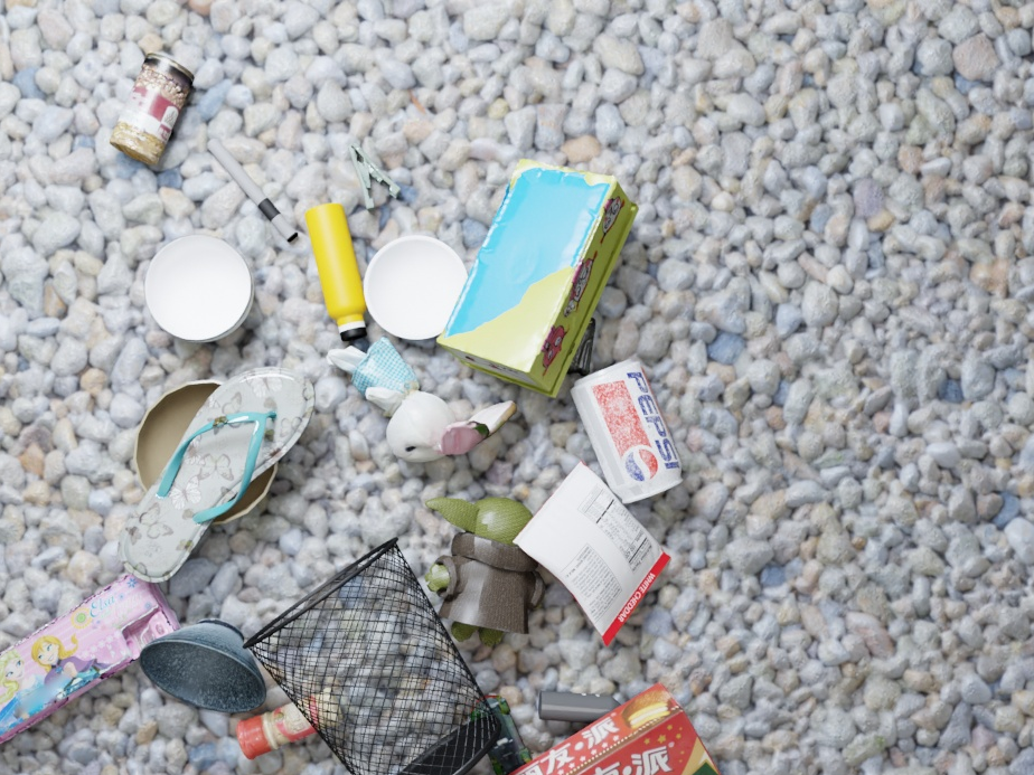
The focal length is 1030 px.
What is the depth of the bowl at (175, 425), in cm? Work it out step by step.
Edges: (160, 399), (241, 517)
Real size ≈ 15.3 cm
Size in the image = sqrt((241 - 160)^2 + (517 - 399)^2) = 143 px
Distance = focal length * real size / size in the image = 1030 * 15.3 / 143 = 110.2 cm
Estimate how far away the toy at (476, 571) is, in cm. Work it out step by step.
Edges: (488, 497), (488, 646)
Real size ≈ 15.4 cm
Size in the image = 646 - 497 = 149 px
Distance = focal length * real size / size in the image = 1030 * 15.4 / 149 = 106.5 cm
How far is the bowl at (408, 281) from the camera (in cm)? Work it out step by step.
Edges: (415, 234), (415, 341)
Real size ≈ 11.4 cm
Size in the image = 341 - 234 = 107 px
Distance = focal length * real size / size in the image = 1030 * 11.4 / 107 = 109.7 cm
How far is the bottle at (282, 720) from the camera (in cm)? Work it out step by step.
Edges: (238, 743), (337, 702)
Real size ≈ 11.2 cm
Size in the image = sqrt((337 - 238)^2 + (743 - 702)^2) = 107 px
Distance = focal length * real size / size in the image = 1030 * 11.2 / 107 = 107.8 cm
